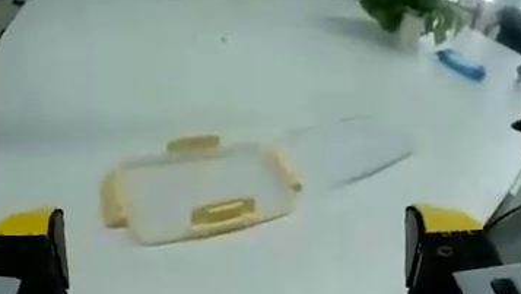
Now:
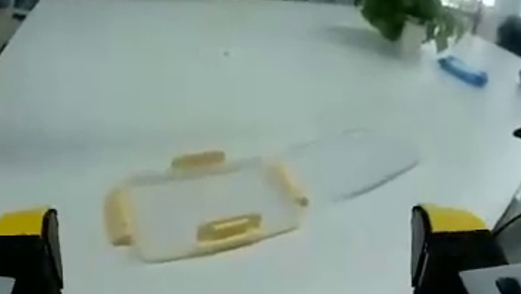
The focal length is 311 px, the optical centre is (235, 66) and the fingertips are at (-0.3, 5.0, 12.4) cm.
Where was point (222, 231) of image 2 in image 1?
[217, 215]
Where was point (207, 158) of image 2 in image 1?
[203, 142]
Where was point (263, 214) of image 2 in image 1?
[257, 198]
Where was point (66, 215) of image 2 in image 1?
[66, 205]
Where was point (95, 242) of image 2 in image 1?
[92, 224]
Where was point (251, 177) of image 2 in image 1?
[246, 162]
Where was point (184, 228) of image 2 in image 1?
[179, 211]
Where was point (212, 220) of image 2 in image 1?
[206, 203]
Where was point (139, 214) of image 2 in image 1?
[134, 197]
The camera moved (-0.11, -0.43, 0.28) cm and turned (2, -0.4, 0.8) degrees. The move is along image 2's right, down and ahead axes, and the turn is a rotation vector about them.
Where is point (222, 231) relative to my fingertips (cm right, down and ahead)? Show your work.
Same point in image 1: (217, 215)
Lens distortion: too large to triangulate
Estimated depth ≈ 24.0 cm
Right of the camera ≈ -1.1 cm
Down from the camera ≈ 14.2 cm
From the fingertips = (right, down, depth) - fingertips = (-1.1, 14.2, 24.0) - (-0.3, 5.0, 12.4) = (-0.8, 9.2, 11.6) cm
Would the fingertips close on that exact spot? no
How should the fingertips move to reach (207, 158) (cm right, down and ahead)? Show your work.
Same point in image 1: (203, 142)
Lens distortion: small
Without the rotation = (203, 142) rotated by (-2, 0.4, -0.8) degrees = (206, 154)
Disparity in y = 154 - 158 = -4 px, too small to triangulate
Estimated depth ≈ 32.6 cm
Right of the camera ≈ -3.0 cm
Down from the camera ≈ 9.9 cm
From the fingertips = (right, down, depth) - fingertips = (-3.0, 9.9, 32.6) - (-0.3, 5.0, 12.4) = (-2.7, 4.9, 20.2) cm
Would the fingertips close on that exact spot? no
